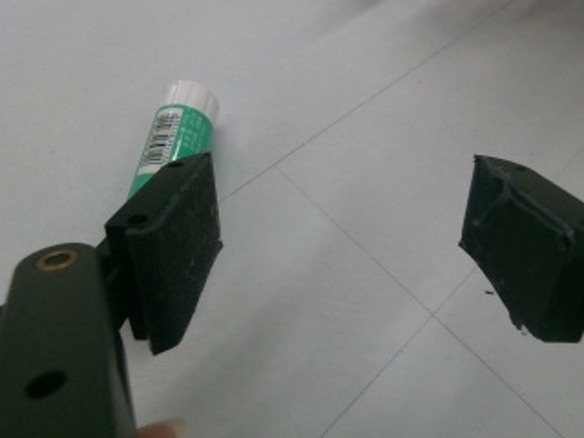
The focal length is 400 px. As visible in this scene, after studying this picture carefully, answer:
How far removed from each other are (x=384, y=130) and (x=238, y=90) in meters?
0.076

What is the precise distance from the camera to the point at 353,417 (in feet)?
0.427

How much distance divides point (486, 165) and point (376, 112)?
0.109 m

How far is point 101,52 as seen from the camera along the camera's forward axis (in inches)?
8.48

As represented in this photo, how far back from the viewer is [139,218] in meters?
0.083

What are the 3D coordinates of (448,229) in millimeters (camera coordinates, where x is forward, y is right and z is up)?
(165, 67, -4)

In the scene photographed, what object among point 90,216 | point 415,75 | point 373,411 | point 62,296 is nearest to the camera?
point 62,296

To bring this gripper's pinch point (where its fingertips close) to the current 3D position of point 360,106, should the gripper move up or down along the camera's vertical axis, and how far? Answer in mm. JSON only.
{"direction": "up", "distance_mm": 52}

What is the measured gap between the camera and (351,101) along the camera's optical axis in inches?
7.87

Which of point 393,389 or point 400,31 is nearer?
point 393,389

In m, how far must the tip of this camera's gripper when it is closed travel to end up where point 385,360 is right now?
0.067

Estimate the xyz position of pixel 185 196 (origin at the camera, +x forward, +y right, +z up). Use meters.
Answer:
(0.092, -0.024, 0.005)

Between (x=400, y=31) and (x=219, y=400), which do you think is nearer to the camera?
(x=219, y=400)

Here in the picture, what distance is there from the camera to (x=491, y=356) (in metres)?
0.139

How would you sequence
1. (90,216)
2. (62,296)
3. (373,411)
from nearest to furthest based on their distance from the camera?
(62,296) → (373,411) → (90,216)

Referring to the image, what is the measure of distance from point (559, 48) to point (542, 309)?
0.217 metres

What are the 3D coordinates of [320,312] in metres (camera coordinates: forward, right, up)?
(0.147, 0.011, -0.035)

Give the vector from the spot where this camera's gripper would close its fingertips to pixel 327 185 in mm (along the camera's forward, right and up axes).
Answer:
(68, 5, 10)

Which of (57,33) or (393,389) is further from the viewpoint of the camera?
(57,33)

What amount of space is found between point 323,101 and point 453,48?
88 millimetres

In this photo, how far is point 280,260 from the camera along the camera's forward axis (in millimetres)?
158

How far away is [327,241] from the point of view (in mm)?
162

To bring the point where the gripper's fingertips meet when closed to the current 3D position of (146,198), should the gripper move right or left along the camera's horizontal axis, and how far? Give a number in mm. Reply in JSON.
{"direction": "left", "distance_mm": 43}

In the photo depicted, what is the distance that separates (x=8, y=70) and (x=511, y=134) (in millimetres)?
255

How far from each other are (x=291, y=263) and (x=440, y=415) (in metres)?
0.075

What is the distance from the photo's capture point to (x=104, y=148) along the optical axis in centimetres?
18.4

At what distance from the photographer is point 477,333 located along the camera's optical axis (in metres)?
0.143
